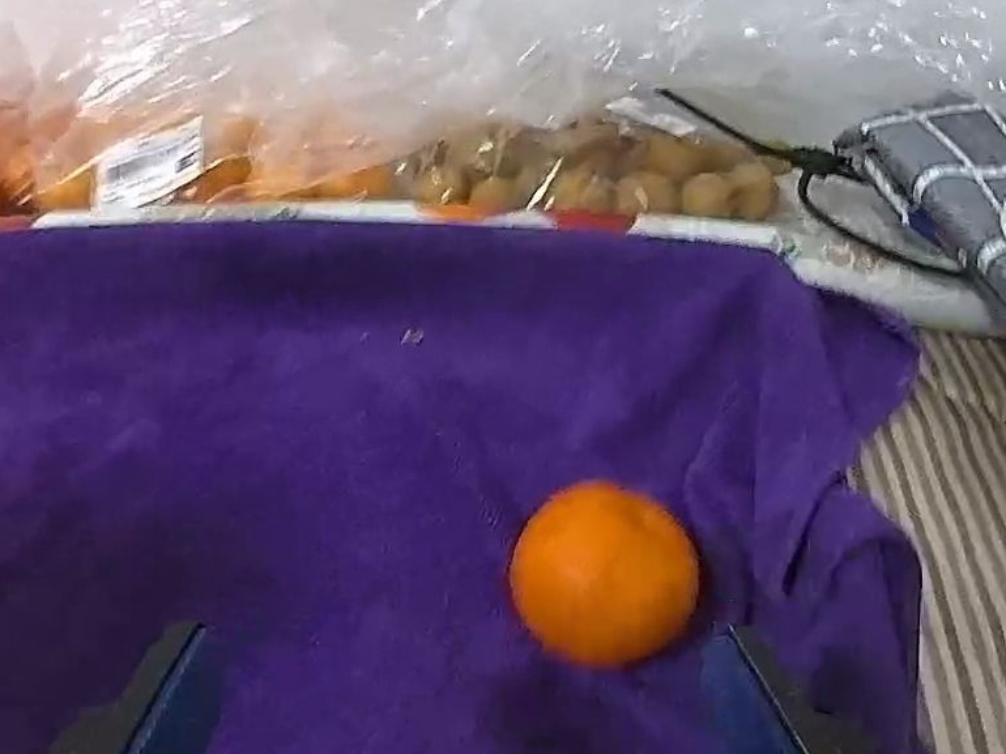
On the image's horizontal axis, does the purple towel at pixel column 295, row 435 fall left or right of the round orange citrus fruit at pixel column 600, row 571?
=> Left.
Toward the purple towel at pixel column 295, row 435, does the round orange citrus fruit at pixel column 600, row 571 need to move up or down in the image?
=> Up.
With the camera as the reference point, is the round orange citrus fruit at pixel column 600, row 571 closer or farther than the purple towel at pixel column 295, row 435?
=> Closer.
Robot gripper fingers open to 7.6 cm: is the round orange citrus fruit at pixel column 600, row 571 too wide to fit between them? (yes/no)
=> No.
